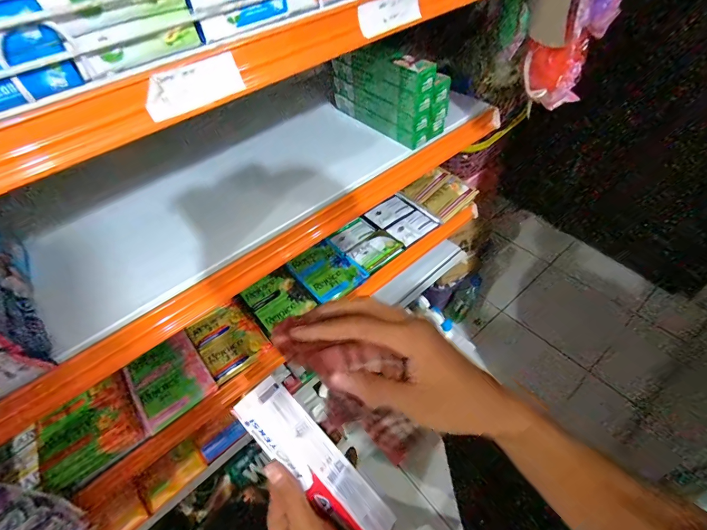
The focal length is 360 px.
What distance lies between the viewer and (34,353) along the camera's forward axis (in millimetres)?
314

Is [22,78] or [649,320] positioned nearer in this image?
[22,78]

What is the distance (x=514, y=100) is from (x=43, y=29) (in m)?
0.66

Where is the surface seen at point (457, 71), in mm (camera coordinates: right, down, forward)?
(203, -377, 696)

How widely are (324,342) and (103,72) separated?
9.52 inches

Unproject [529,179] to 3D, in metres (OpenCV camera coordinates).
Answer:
(0.378, -0.184, 0.770)

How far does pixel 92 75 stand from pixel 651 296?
1033 mm

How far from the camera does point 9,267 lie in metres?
0.38

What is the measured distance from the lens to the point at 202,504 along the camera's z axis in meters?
0.69

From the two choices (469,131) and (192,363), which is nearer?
(192,363)

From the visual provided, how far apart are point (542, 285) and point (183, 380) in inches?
37.45

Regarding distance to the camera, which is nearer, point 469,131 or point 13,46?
point 13,46

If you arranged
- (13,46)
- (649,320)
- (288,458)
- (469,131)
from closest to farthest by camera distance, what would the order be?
(13,46)
(288,458)
(469,131)
(649,320)

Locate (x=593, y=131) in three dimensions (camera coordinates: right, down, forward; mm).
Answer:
(380, -210, 566)

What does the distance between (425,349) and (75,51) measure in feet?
1.01

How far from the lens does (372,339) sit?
266 mm

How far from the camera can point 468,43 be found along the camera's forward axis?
64.6cm

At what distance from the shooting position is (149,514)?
0.56m

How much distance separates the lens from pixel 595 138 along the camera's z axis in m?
0.58

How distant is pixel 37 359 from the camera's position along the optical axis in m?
0.32

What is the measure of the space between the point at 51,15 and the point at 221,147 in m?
0.28

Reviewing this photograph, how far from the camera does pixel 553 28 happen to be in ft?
1.27

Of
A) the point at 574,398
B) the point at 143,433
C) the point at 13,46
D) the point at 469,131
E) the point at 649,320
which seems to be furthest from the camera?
the point at 574,398
